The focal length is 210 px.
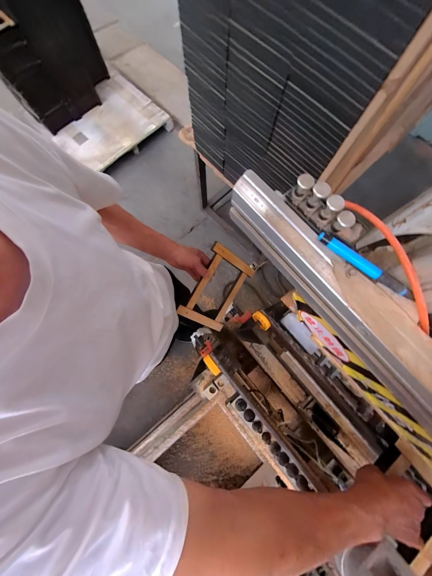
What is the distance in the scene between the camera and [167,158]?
6.367ft

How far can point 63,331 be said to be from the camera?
182 millimetres

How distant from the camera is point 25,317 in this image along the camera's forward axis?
152mm

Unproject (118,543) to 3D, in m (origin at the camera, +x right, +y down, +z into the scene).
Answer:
(-0.081, 0.213, 0.172)

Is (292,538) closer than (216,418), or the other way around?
(292,538)

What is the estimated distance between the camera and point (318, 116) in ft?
1.569

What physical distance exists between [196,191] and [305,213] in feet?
5.688

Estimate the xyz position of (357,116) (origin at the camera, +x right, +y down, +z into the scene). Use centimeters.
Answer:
(28.7, -34.8, 42.0)

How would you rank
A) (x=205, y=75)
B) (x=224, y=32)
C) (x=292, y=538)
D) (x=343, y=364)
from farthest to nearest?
1. (x=205, y=75)
2. (x=224, y=32)
3. (x=343, y=364)
4. (x=292, y=538)

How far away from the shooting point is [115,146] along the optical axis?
1.911 metres

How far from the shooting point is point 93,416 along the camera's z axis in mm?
210

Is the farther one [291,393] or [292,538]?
[291,393]

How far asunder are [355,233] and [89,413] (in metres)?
0.359

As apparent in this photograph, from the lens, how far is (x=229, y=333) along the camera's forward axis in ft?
4.263

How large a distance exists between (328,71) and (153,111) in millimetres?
2427

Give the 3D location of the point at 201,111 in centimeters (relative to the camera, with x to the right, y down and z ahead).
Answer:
(-5.5, -67.3, 78.8)

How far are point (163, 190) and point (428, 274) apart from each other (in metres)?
2.072

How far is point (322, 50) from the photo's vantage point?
0.389 m

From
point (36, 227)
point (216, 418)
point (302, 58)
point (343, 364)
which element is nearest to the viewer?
point (36, 227)

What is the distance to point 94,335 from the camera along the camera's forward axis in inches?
8.72

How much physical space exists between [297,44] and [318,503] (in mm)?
794

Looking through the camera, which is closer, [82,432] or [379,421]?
[82,432]

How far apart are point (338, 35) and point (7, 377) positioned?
0.646 meters
